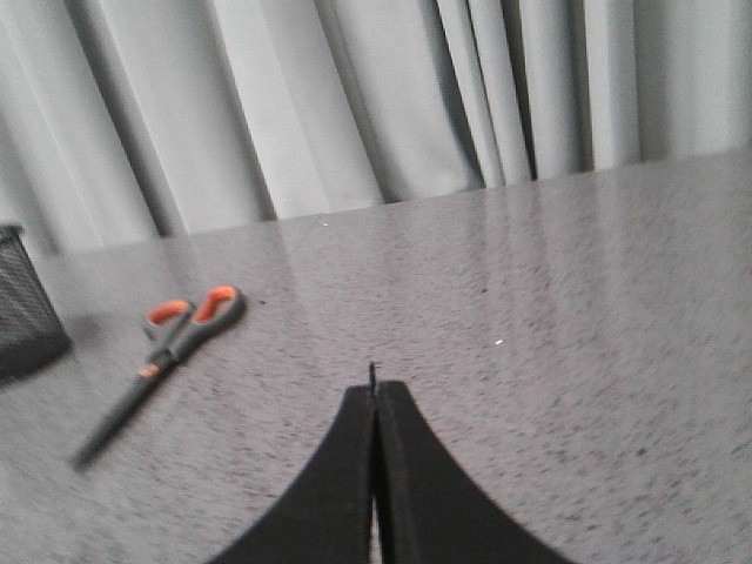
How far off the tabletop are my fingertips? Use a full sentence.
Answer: The tool tip's height over the tabletop is 96 millimeters.
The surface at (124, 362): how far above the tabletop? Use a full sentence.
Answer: Relative to the tabletop, the height of the surface at (124, 362) is 0 millimeters.
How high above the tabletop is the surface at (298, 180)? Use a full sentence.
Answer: Relative to the tabletop, the height of the surface at (298, 180) is 40 millimeters.
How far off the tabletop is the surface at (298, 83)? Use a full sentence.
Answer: The surface at (298, 83) is 143 millimeters above the tabletop.
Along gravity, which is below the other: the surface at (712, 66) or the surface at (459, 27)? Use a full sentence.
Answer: The one that's lower is the surface at (712, 66).
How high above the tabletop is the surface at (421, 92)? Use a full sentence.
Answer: The surface at (421, 92) is 105 millimeters above the tabletop.
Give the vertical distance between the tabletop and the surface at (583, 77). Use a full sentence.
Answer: Measured up from the tabletop, the surface at (583, 77) is at 87 millimeters.
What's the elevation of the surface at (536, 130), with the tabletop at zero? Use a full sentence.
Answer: Measured up from the tabletop, the surface at (536, 130) is at 45 millimeters.
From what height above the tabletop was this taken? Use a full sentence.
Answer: The lens's height over the tabletop is 168 millimeters.
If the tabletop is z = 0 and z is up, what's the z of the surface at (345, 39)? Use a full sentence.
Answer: Relative to the tabletop, the height of the surface at (345, 39) is 175 millimeters.
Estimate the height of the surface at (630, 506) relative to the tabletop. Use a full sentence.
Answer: Relative to the tabletop, the height of the surface at (630, 506) is 0 millimeters.
